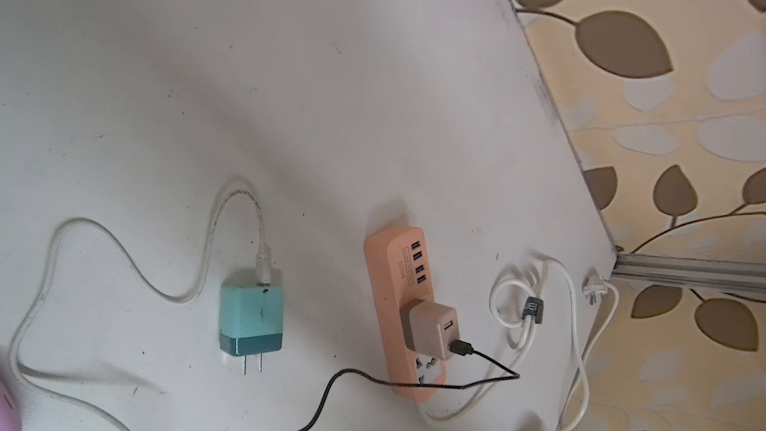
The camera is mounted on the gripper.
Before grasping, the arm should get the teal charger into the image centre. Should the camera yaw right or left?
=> left
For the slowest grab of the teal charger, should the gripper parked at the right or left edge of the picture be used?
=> right
